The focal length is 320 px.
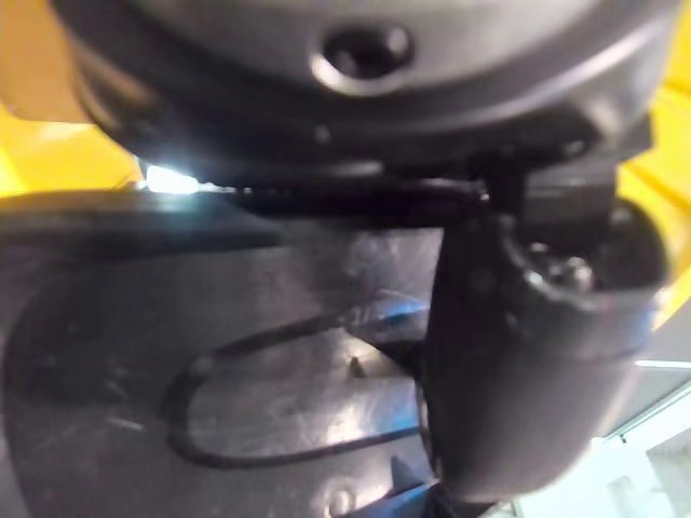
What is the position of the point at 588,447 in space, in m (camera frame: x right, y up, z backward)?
(0.044, -0.033, -0.062)

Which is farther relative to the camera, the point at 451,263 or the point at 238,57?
the point at 451,263

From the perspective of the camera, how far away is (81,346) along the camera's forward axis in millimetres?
69

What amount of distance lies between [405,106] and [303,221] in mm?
31

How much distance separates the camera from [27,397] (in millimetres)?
68

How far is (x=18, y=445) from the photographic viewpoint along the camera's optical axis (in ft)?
0.223

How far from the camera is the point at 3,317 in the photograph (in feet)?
0.203

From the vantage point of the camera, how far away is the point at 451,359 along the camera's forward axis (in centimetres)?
6.9

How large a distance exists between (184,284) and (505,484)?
0.267ft

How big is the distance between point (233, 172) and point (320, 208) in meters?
0.018

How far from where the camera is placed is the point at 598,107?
0.155 ft

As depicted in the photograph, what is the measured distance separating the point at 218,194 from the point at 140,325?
3.5 centimetres

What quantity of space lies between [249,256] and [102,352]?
0.129 feet

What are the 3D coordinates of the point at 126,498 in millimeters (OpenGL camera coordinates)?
(-58, -55, -79)

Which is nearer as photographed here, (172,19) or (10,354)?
(172,19)

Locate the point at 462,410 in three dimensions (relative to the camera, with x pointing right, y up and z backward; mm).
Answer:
(21, -28, -67)

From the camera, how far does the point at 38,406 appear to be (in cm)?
6.9

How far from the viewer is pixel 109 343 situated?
0.232 ft

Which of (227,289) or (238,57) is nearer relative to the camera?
(238,57)

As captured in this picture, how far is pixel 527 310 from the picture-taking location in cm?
5.2

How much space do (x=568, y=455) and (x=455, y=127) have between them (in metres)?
0.066
